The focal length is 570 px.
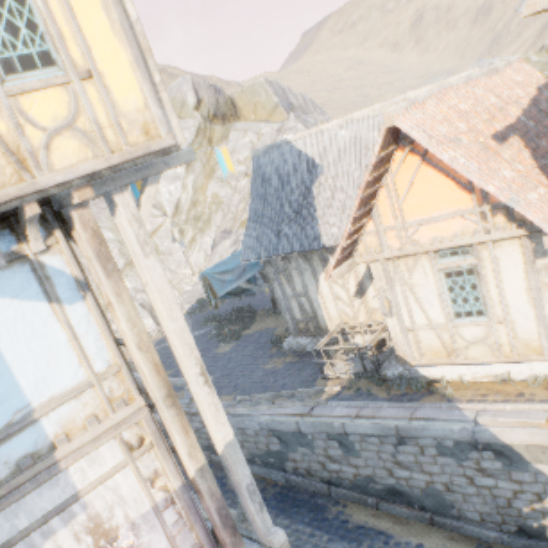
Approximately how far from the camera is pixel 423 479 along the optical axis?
12831 mm

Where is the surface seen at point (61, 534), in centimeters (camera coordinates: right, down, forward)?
(-268, 330, 687)

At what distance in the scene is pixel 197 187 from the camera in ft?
133

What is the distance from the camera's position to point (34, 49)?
6695 millimetres

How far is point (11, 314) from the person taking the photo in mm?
6787

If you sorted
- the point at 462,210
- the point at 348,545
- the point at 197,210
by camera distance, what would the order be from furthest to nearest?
the point at 197,210
the point at 348,545
the point at 462,210

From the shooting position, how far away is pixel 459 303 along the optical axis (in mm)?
12924

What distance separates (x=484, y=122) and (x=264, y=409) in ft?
28.8

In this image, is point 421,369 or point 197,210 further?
point 197,210

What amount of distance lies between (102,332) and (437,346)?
877cm

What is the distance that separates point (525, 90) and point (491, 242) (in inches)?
240

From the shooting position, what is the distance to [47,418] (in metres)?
6.92

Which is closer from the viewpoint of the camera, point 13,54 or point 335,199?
point 13,54

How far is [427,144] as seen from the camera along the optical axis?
1093cm

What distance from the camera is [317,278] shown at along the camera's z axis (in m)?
18.0

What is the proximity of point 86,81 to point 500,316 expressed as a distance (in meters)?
9.48

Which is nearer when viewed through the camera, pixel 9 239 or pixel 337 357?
pixel 9 239

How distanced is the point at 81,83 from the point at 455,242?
8134mm

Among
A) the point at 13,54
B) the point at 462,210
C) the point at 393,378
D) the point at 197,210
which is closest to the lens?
the point at 13,54

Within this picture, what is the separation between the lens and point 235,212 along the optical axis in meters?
38.4

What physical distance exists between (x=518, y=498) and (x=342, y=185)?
9.74m

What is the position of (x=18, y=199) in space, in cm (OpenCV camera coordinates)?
(-280, -77, 652)

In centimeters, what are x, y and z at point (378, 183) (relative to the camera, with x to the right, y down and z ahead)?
(225, -185, 1262)
